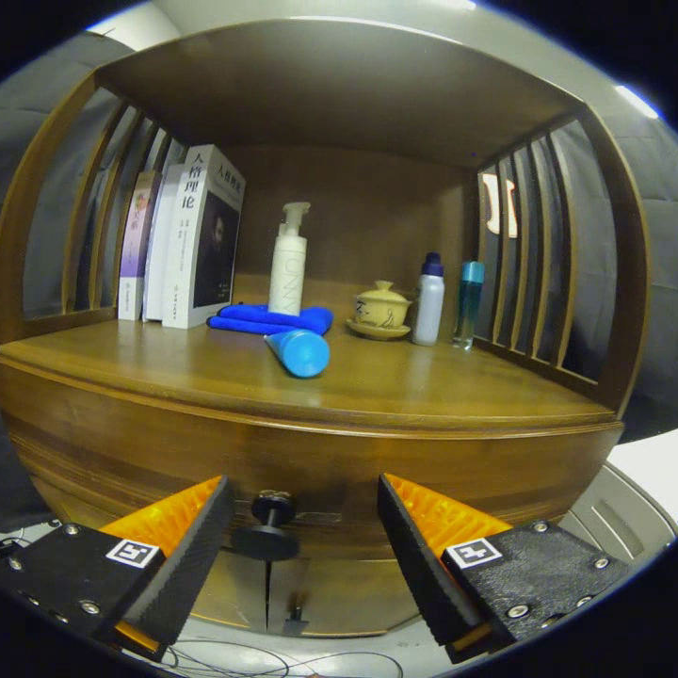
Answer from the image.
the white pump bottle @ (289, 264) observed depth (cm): 37.8
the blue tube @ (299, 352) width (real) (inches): 1.4
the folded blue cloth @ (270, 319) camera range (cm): 35.4
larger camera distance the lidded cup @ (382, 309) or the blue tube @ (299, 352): lidded cup
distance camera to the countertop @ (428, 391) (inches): 7.6
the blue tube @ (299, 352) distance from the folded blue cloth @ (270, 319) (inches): 6.4
